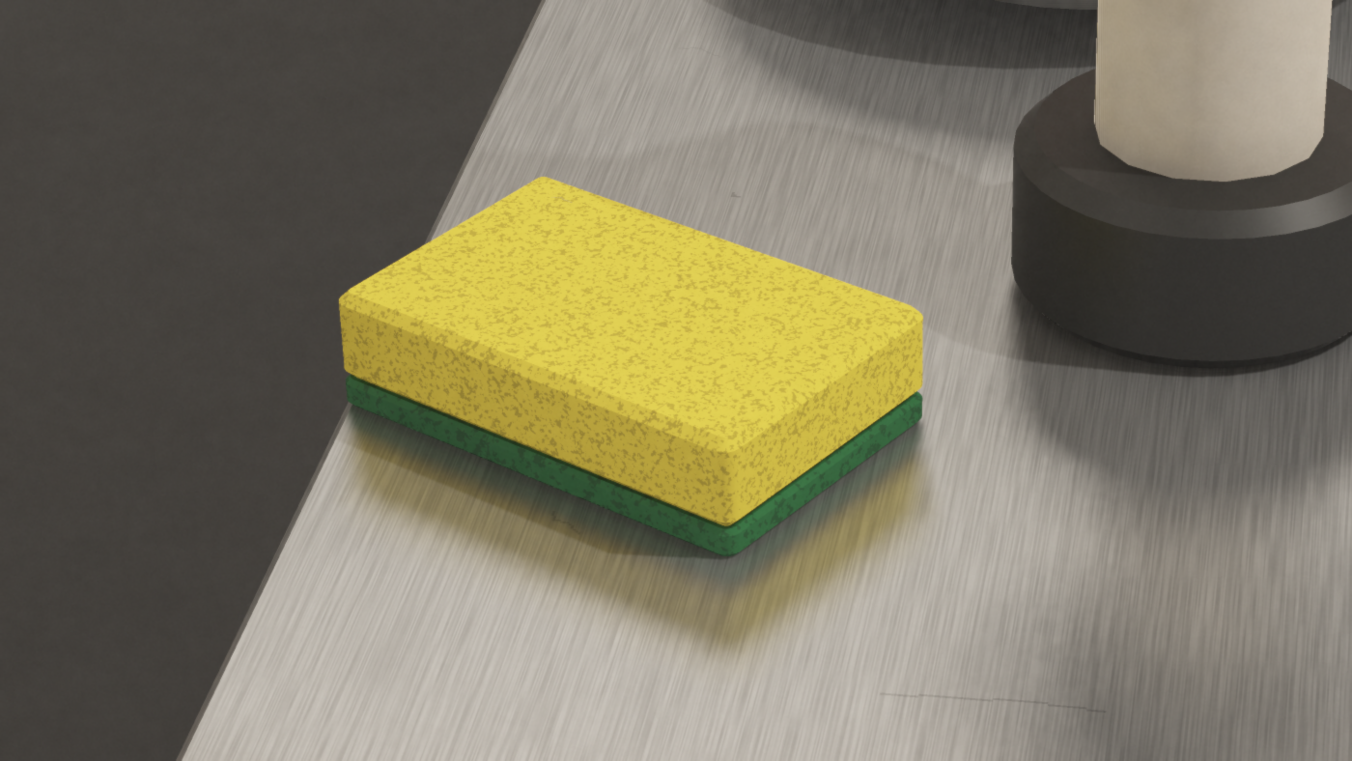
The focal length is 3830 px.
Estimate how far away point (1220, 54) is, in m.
0.729
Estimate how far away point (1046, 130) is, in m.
0.763
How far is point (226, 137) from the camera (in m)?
2.508
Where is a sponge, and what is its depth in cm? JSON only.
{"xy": [634, 362], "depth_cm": 70.9}
